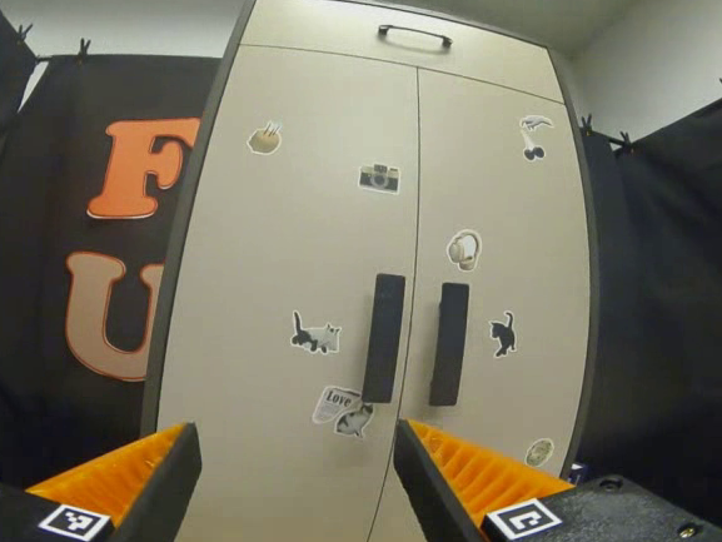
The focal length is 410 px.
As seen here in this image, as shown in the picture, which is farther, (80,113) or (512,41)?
(80,113)

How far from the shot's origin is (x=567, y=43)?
1.768 metres

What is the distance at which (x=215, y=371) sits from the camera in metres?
0.368

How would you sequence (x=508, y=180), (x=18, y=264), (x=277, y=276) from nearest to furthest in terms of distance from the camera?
(x=277, y=276)
(x=508, y=180)
(x=18, y=264)

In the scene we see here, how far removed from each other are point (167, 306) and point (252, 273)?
9.6 centimetres

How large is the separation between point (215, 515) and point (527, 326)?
42.1 cm

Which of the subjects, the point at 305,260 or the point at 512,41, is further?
the point at 512,41

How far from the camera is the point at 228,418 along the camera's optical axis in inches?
14.26

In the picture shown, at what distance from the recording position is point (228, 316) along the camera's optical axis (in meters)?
0.380

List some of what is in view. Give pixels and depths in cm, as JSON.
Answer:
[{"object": "beige cabinet", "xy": [303, 277], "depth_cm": 40.3}]

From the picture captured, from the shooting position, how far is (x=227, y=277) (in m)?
0.387

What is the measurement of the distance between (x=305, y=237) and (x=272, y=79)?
0.796 feet

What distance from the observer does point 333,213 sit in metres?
0.421

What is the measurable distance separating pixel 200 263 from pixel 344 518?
36.0 cm

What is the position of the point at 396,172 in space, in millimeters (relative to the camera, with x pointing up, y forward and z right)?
(127, 445, 42)

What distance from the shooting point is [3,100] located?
61.1cm

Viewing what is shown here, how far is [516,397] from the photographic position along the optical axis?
420mm

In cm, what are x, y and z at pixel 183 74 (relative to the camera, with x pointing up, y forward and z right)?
(60.6, 88.7, -47.1)
